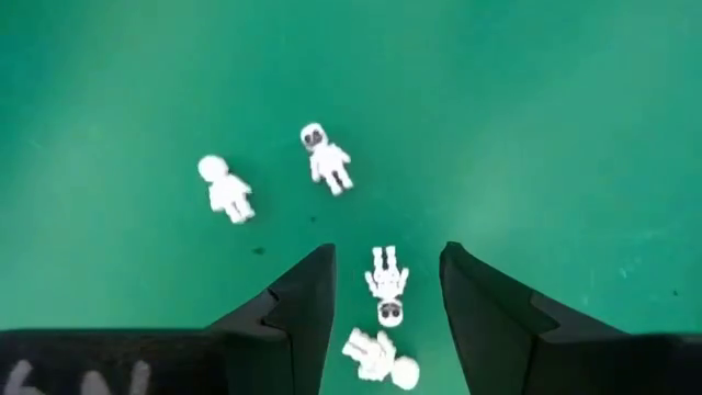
Q: Estimate how far from the lens pixel (102,98) is.
A: 19.1 centimeters
Q: Tell me the distance from the camera to pixel (235,271).
A: 17.6 centimeters
Q: For the log: distance between pixel (235,271) and pixel (106,135)?
A: 10.1 centimeters
Q: From where this photo was taken, how far away is pixel (457,123)?
A: 17.7 centimeters
Q: Checking: how far is pixel (293,235) from my camera right now?
A: 17.6 centimeters
Q: Estimate the camera's range to pixel (37,292).
A: 18.1 centimeters
Q: I'm checking: pixel (106,135) further than 10 centimeters from the camera?
A: yes
